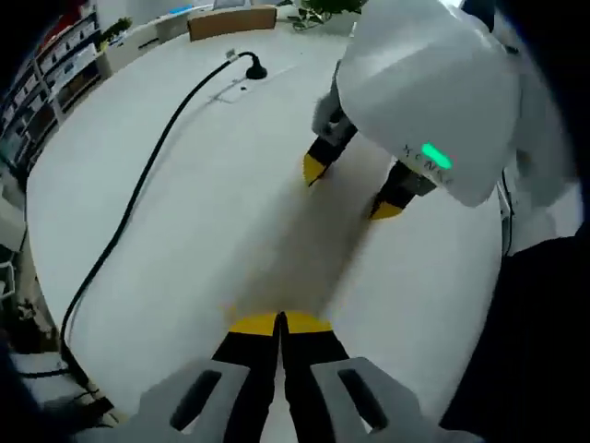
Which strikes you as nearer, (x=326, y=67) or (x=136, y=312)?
(x=136, y=312)

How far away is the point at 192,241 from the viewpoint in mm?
162

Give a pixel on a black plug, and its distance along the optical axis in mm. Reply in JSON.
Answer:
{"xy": [251, 69], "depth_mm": 248}

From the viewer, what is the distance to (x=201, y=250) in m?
0.16

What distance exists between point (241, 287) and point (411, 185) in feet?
0.51

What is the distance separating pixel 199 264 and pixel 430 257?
9.51 inches

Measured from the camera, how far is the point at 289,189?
0.618 feet

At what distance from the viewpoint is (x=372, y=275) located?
6.52 inches

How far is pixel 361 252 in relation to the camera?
172mm

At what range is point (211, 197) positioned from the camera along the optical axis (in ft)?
0.59

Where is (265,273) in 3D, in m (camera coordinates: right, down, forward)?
(-0.019, 0.043, 0.159)

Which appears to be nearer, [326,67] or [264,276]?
[264,276]

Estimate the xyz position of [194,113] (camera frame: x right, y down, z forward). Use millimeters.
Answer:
(-130, -154, 221)

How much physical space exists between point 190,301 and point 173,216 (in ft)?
0.27

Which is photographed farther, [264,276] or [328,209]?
[328,209]

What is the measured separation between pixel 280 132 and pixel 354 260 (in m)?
0.17

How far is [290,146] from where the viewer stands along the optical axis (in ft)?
0.69

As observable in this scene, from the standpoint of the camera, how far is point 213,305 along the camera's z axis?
0.14 m
